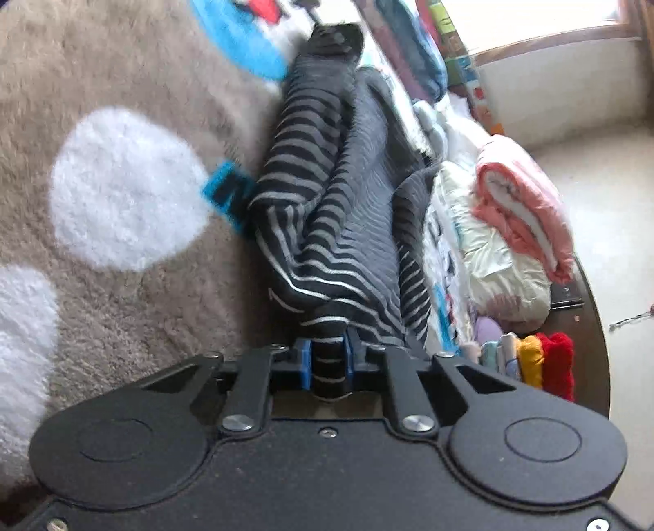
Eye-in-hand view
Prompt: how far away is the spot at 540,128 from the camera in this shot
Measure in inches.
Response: Its depth is about 58.7 inches.

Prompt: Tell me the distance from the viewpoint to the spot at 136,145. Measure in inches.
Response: The camera is 3.9 inches from the spot at 136,145.

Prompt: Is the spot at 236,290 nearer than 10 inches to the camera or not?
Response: yes

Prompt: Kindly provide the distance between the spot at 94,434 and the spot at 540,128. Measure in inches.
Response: Best guess: 87.9 inches.

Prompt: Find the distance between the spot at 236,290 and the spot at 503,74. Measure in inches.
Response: Roughly 75.3 inches in a straight line.

